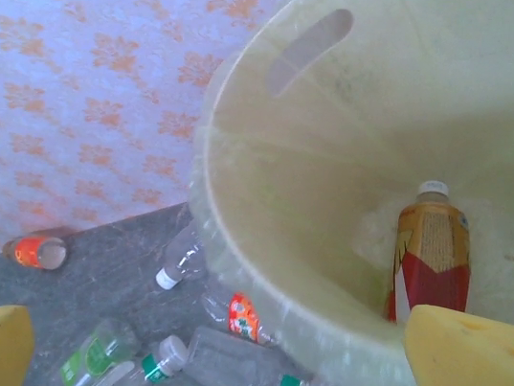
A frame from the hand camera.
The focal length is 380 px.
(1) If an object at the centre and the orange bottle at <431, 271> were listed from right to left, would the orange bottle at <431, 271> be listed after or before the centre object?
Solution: before
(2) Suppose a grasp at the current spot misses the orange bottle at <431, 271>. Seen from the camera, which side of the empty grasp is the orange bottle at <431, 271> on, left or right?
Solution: right
